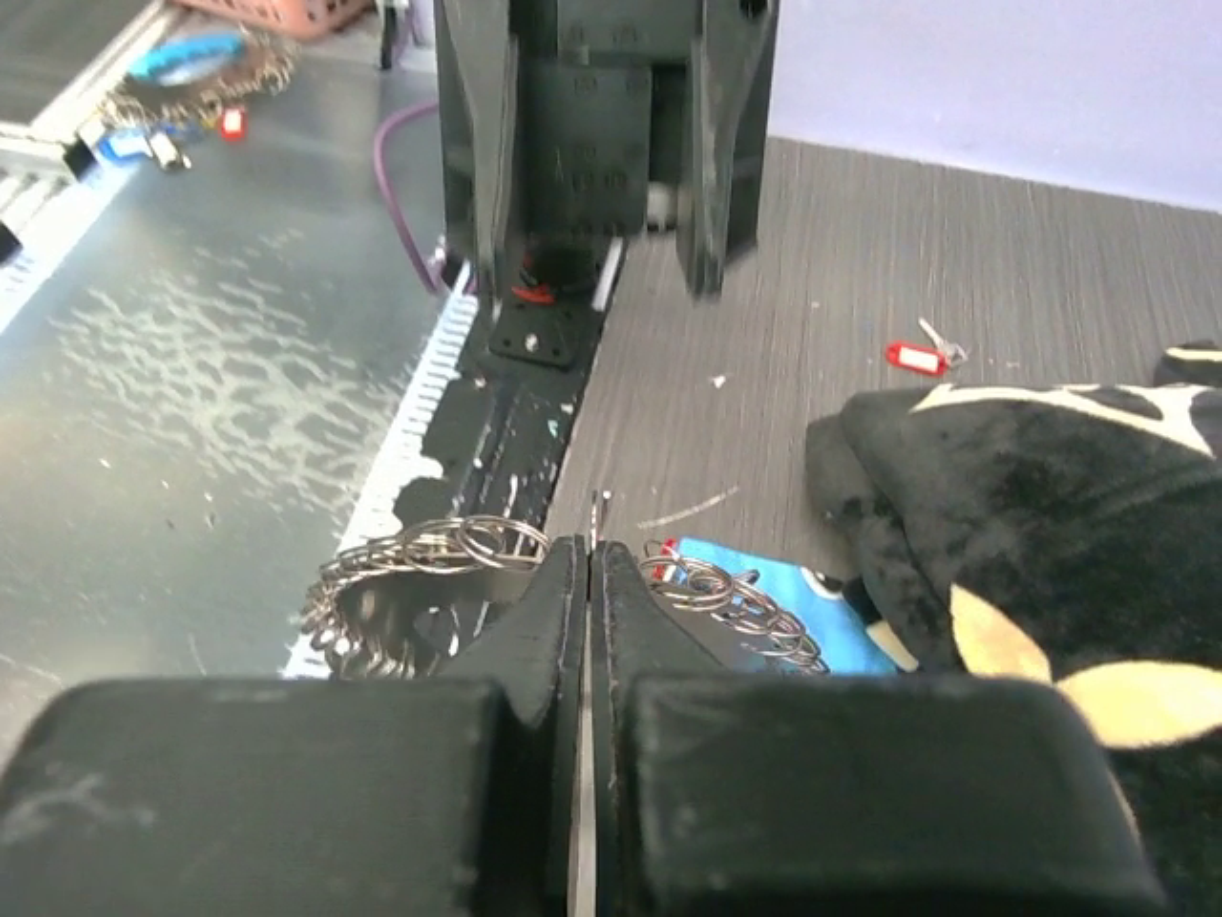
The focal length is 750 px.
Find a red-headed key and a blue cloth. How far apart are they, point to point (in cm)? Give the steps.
Red-headed key: at (913, 358), depth ≈ 60.9 cm
Blue cloth: at (833, 625), depth ≈ 49.1 cm
Offset in the image plane ≈ 21.8 cm
Depth offset = 60.9 − 49.1 = 11.8 cm
Distance = √(offset in the image plane² + depth offset²) = √(21.8² + 11.8²) = 24.8 cm
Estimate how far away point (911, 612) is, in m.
0.410
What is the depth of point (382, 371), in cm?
58.4
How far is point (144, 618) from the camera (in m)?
0.479
